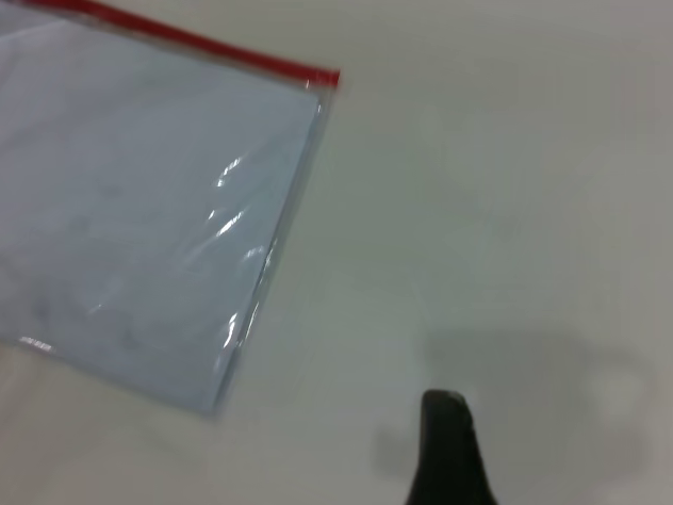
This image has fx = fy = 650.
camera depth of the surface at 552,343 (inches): 16
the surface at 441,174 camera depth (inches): 17
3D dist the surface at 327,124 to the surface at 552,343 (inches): 8
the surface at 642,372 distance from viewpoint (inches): 16
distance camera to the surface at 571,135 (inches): 17
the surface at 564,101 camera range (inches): 17
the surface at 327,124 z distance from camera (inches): 17
